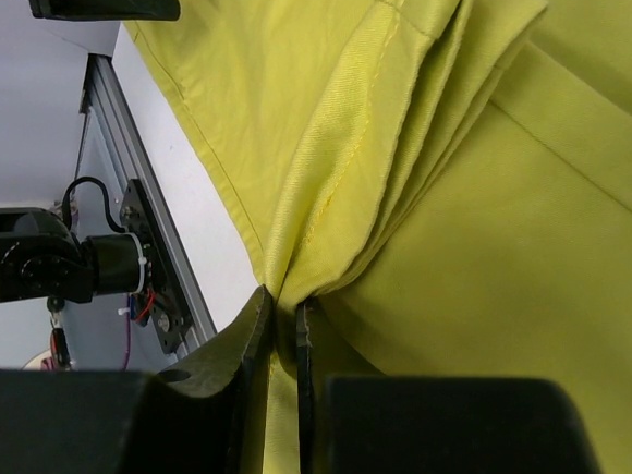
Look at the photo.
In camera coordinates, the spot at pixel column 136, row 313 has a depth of 474 millimetres.
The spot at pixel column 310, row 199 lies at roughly 143 millimetres from the camera.
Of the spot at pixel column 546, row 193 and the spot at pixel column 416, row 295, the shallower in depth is the spot at pixel column 546, row 193.
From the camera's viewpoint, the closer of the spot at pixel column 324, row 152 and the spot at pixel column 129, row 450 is the spot at pixel column 129, row 450.
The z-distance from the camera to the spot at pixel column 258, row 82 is 270 millimetres.
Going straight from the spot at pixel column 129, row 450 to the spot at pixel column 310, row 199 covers 110 millimetres.
